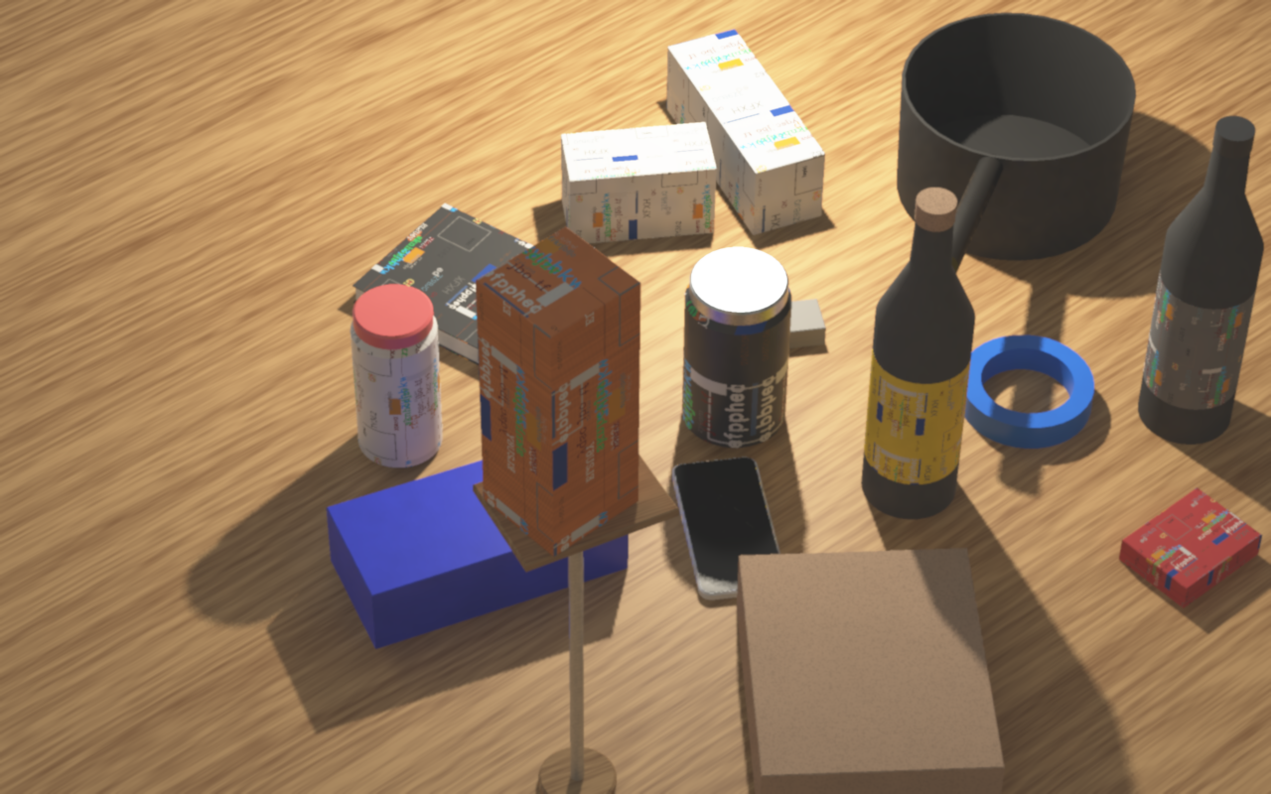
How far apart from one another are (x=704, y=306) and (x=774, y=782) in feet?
1.336

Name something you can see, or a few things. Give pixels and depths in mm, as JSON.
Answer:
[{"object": "box", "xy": [638, 183], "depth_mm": 2727}, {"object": "bottle", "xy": [919, 373], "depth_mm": 2427}]

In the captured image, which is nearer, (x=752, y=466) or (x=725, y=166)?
(x=752, y=466)

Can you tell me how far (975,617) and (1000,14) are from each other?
2.168 ft

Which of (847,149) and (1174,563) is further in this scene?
(847,149)

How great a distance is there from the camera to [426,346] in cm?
249.2

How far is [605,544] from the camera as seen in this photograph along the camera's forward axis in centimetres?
246.9

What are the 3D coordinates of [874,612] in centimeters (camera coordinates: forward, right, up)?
(238.9, 17.7, -16.1)

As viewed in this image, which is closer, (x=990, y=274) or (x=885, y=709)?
(x=885, y=709)

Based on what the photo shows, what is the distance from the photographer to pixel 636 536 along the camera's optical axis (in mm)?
2524

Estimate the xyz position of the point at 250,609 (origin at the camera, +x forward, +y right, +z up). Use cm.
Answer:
(246.7, -29.5, -16.3)

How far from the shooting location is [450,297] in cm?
268.9

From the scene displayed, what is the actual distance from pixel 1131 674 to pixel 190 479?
0.756 metres

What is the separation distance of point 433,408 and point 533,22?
57.2cm

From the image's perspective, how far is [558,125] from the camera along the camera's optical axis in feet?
9.450

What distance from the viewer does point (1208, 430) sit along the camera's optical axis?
2.594 m

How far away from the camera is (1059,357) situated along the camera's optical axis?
2638 mm

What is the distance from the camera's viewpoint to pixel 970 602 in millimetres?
2397
